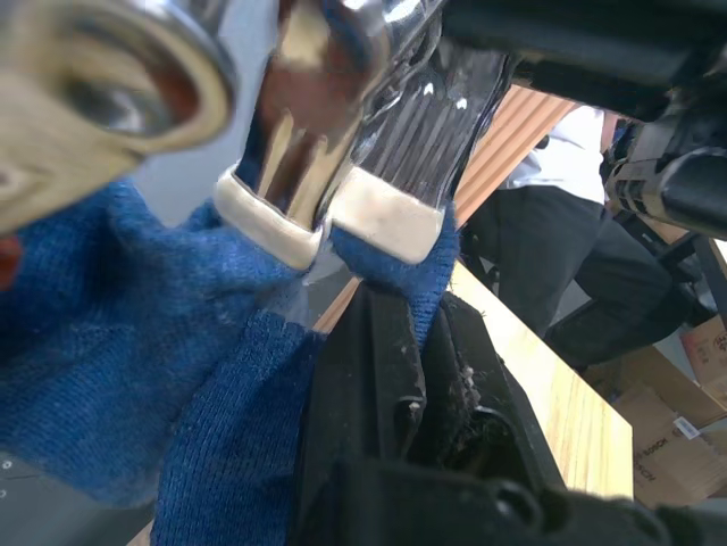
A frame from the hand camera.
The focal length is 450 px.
Pixel (552, 431) has a depth from the camera of 405 mm.
Looking through the camera, pixel (498, 425) is about 63 mm away.
Judging by eye, the metal clip at (342, 149) is 70 mm from the camera.
